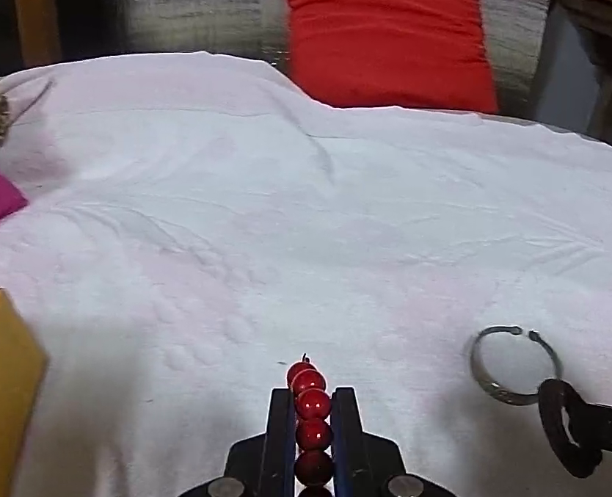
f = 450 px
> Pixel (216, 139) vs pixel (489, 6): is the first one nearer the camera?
yes
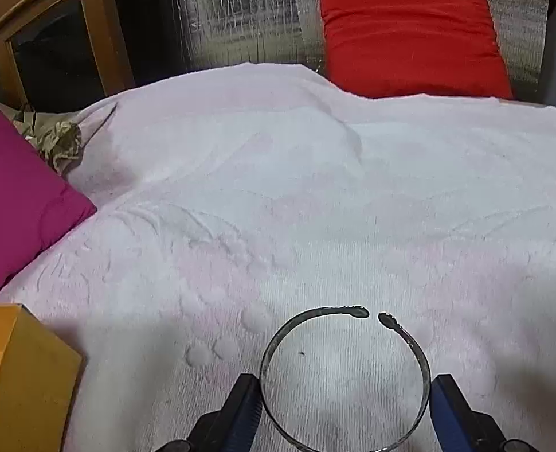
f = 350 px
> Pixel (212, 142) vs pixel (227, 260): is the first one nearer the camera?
no
